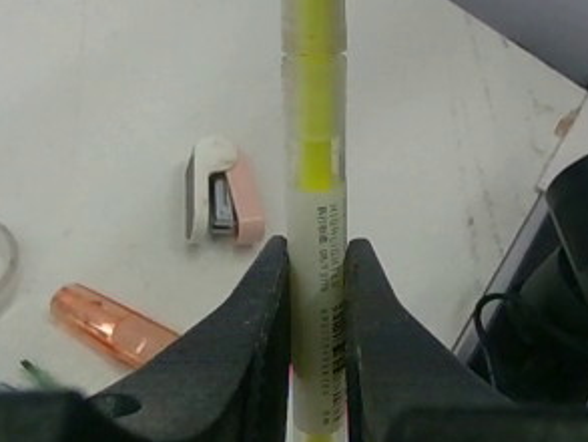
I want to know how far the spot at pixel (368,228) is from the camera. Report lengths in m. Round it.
About 0.50 metres from the camera.
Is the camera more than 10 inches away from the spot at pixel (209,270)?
Yep
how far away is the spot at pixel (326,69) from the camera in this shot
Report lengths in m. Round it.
Around 0.12 metres.
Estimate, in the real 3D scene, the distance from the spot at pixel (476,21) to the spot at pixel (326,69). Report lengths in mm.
Straight line: 574 millimetres.
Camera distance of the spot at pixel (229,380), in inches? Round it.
The camera is 3 inches from the spot at pixel (229,380).
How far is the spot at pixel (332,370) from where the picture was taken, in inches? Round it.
Estimated at 5 inches.
